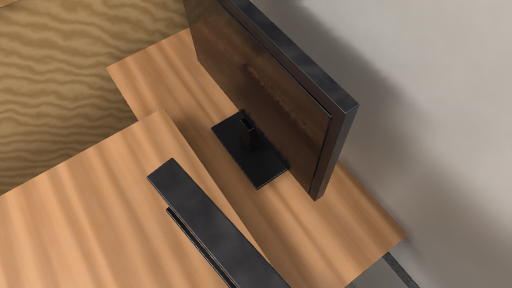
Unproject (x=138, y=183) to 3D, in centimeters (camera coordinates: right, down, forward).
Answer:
(-27.2, 9.1, 78.6)

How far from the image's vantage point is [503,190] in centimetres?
48.7

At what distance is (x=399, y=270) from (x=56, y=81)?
50.31 inches

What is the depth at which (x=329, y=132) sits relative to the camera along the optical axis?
0.481 meters

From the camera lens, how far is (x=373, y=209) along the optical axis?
81.2 centimetres

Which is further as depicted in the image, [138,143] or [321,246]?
[138,143]

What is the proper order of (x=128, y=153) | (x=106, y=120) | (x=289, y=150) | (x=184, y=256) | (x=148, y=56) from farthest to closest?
(x=106, y=120) > (x=148, y=56) > (x=128, y=153) > (x=184, y=256) > (x=289, y=150)

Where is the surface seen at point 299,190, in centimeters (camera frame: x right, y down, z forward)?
(10.8, 11.5, 84.1)

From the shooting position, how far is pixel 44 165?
1482mm

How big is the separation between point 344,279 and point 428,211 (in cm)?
22.9

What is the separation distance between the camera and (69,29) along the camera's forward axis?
1113mm

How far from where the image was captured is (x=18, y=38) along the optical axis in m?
1.041

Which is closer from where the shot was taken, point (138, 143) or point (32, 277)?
point (32, 277)

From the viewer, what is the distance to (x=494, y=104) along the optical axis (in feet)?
1.406

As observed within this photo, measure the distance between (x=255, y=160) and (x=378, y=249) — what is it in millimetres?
355

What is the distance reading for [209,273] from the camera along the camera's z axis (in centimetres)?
68.5

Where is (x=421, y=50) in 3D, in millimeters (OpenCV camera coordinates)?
(234, -132, 480)

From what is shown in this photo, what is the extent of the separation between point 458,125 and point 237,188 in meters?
0.510

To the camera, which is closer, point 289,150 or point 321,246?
point 289,150

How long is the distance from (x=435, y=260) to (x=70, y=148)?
4.748 feet

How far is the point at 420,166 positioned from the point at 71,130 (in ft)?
4.429

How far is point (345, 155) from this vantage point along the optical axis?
83.7cm

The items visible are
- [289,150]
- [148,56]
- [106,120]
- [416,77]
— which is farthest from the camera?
[106,120]
